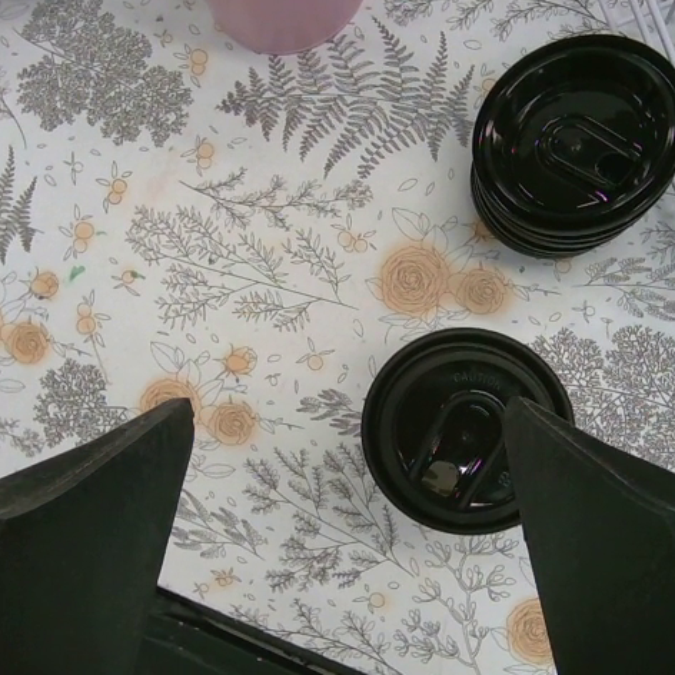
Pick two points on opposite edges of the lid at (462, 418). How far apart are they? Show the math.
Physical span ≈ 8.7 cm
Edges: (412, 516), (506, 336)
Span in pixels = √((506 - 412)² + (516 - 336)²) = 203 px
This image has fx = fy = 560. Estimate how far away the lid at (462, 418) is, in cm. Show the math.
Distance = focal length · physical span / span in pixels = 560 · 8.7 / 203 = 24.0 cm
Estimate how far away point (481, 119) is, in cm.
26.4
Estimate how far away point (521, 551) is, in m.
0.330
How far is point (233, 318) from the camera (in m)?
0.350
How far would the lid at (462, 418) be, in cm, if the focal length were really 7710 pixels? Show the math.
Distance = focal length · physical span / span in pixels = 7710 · 8.7 / 203 = 330.4 cm
